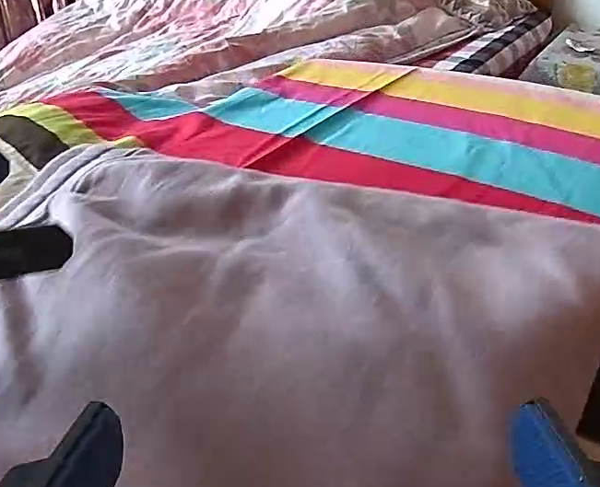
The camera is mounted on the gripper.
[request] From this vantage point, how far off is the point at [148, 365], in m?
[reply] 0.196 m or so.
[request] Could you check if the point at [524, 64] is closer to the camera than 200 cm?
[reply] Yes.
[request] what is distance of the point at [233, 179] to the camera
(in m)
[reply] The camera is 0.287 m from the point at [233, 179].
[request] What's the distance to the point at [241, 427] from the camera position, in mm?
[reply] Looks like 171 mm.
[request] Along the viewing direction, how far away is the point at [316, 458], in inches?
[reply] It's roughly 6.3 in from the lens.
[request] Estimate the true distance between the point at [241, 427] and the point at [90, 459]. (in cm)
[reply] Around 8.2 cm, point to point.
